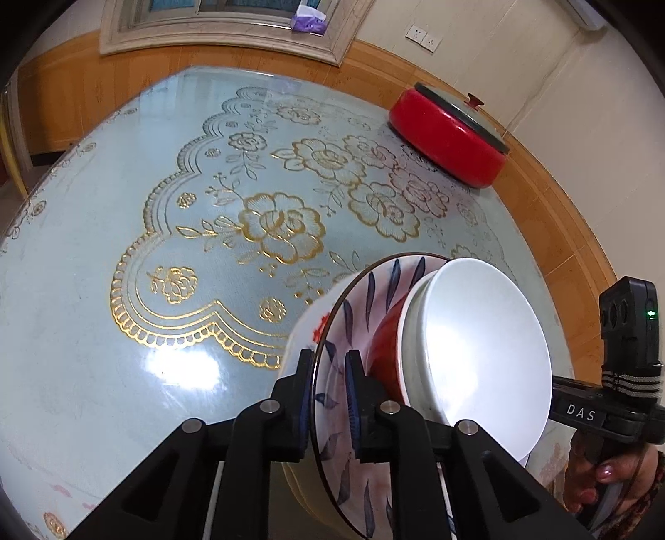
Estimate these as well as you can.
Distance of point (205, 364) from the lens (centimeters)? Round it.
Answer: 16 centimeters or so.
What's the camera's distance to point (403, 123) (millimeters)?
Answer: Roughly 472 millimeters from the viewpoint.
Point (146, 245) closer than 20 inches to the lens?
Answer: Yes
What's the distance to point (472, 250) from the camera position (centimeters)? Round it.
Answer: 36 centimeters.
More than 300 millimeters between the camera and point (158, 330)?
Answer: No
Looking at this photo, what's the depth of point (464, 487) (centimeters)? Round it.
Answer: I'd estimate 5 centimeters.
